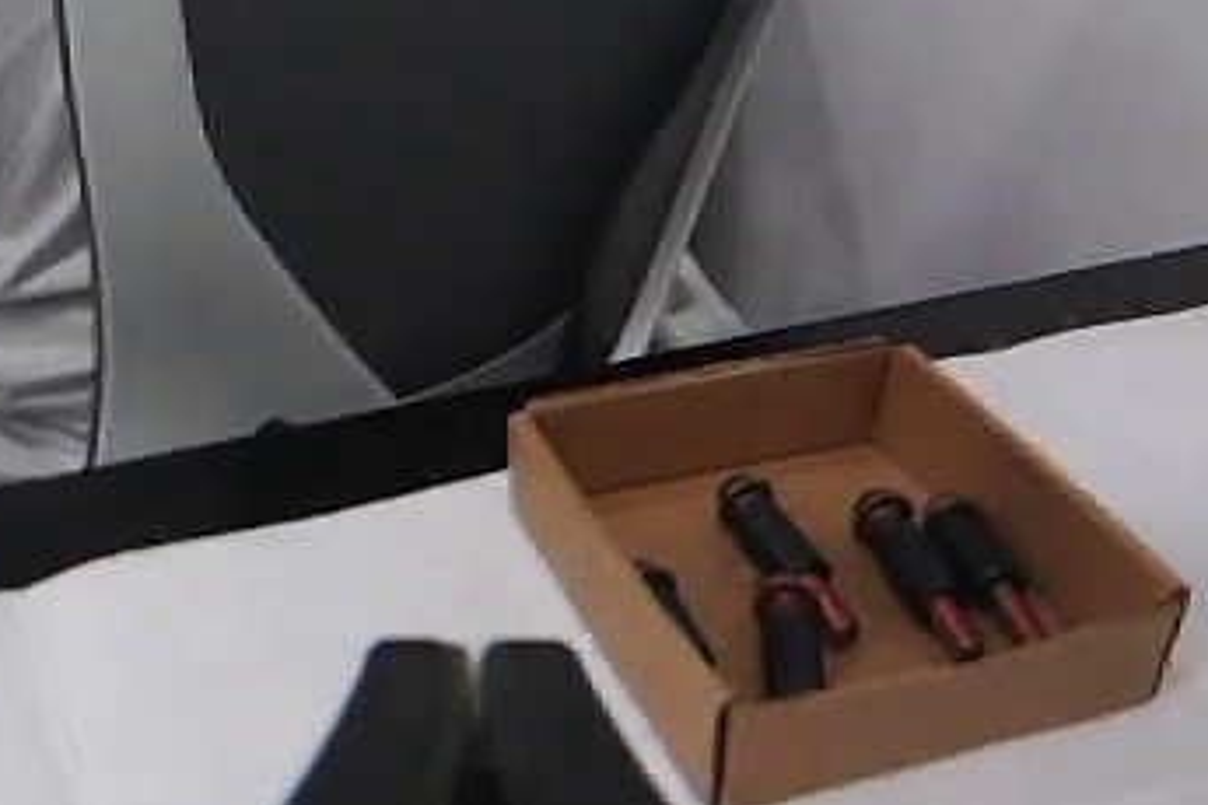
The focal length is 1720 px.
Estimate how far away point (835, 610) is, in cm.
53.5
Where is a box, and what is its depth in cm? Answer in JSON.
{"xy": [618, 467], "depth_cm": 60.9}
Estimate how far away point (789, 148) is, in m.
1.45
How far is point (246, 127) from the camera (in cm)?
68.5
